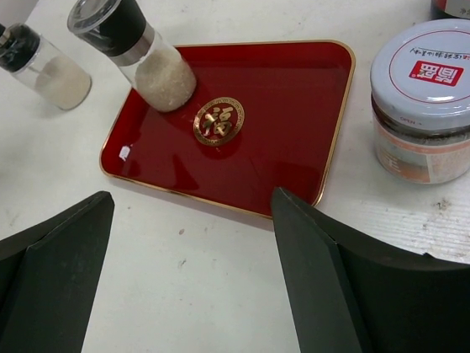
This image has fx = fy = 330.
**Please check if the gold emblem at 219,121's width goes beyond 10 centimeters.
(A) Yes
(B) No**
(B) No

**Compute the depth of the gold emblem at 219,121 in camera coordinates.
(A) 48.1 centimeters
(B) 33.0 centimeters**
(B) 33.0 centimeters

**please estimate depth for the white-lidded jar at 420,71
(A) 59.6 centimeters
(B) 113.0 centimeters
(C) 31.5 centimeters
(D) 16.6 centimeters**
(D) 16.6 centimeters

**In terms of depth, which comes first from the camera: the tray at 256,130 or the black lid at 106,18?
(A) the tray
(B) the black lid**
(B) the black lid

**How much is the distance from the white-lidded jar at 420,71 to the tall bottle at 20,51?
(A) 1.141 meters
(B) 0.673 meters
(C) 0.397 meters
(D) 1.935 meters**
(C) 0.397 meters

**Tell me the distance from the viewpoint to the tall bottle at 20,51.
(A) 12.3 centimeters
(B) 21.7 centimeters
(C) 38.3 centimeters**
(C) 38.3 centimeters

